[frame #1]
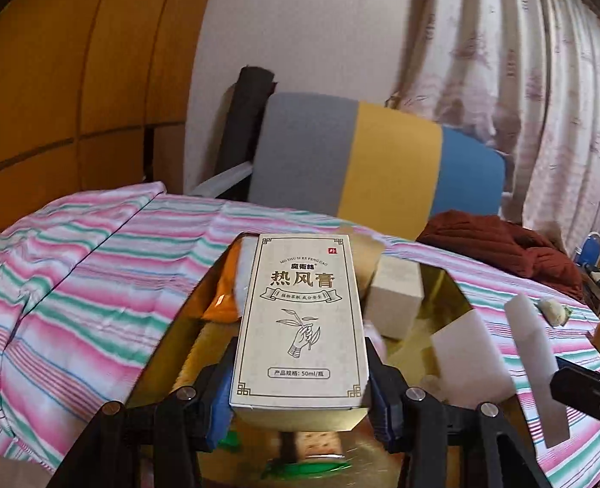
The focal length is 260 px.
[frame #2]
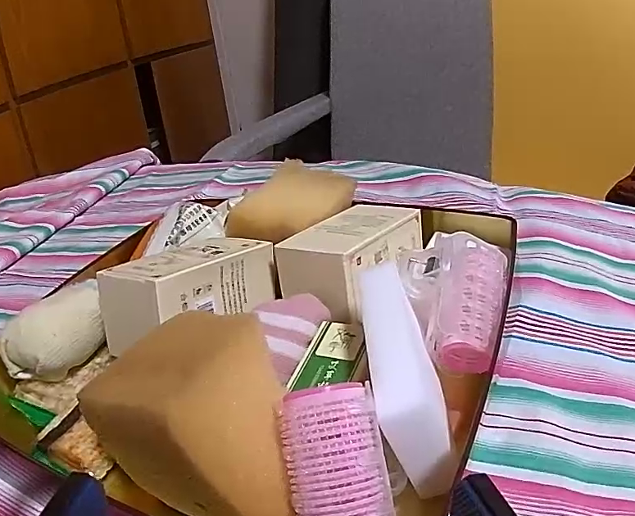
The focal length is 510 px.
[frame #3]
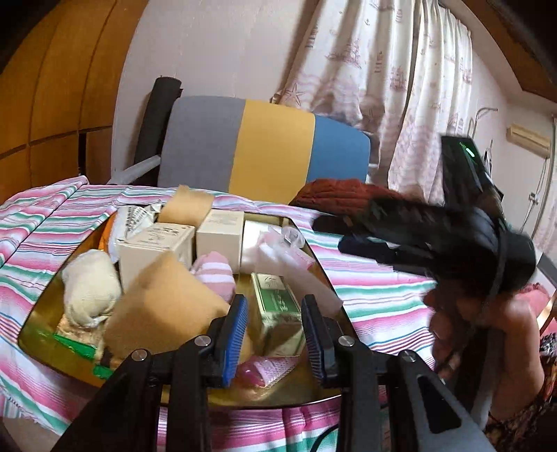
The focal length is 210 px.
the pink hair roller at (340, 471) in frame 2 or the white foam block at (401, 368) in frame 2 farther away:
The white foam block.
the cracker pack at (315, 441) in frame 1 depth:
128 mm.
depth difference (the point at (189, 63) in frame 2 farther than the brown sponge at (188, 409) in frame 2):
1252 mm.
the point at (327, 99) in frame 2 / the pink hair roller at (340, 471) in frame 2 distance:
1089 mm.
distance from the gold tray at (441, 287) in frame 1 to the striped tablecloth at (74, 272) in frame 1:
503 mm.
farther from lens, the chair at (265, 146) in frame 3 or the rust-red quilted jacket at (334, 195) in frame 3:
The chair.
